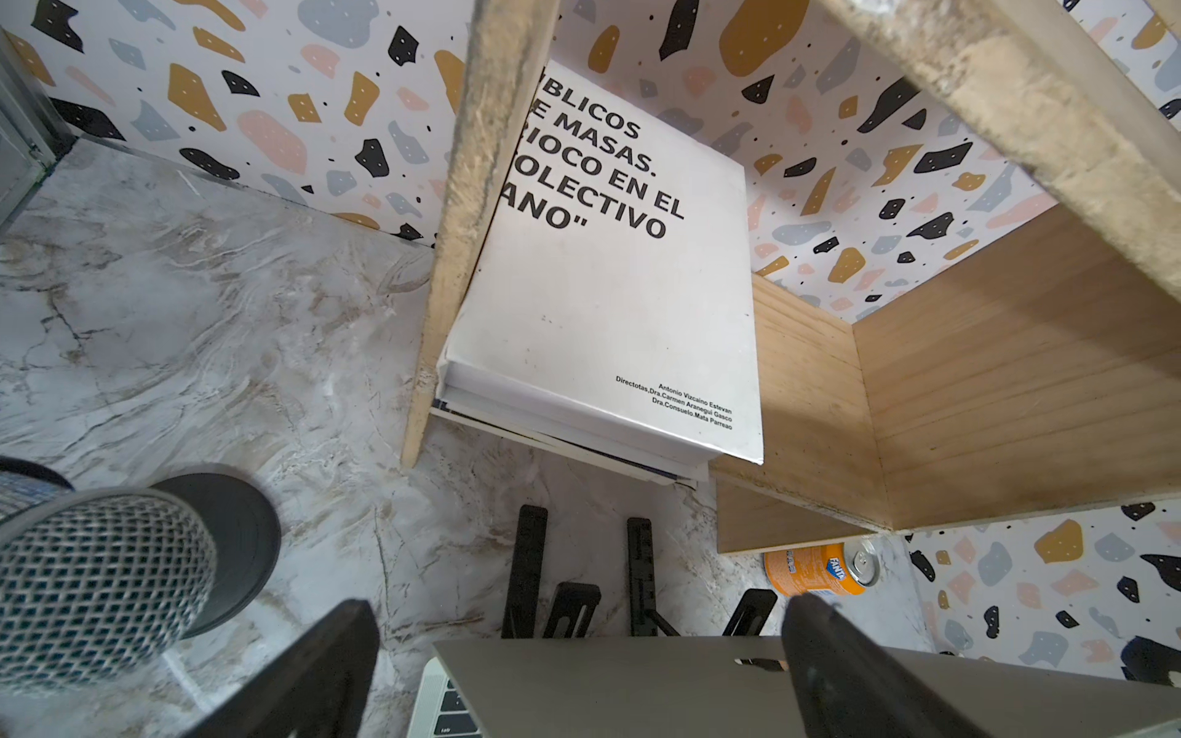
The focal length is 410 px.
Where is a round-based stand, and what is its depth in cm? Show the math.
Position in the image: (235, 511)
Opposite edges: (209, 473), (237, 612)
Size in pixels = √((237 − 209)² + (612 − 473)²) = 142 px
Physical size ≈ 10.4 cm
Depth = focal length × physical size ÷ size in pixels = 410 × 10.4 ÷ 142 = 30.0 cm
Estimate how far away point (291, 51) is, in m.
0.35
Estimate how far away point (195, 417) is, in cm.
35.3
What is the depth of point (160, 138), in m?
0.41
